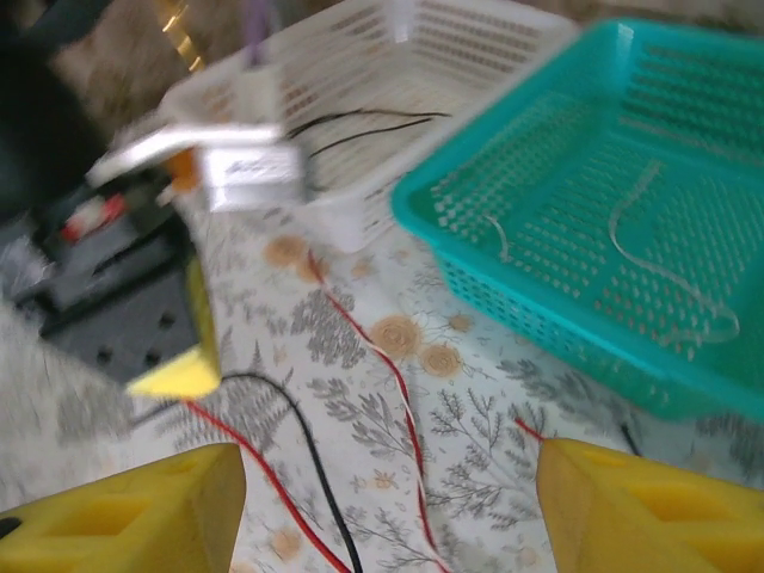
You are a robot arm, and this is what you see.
the teal basket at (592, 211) horizontal offset from tool tip: 0.195 m right
the teal basket approach depth from the gripper tips: 0.351 m
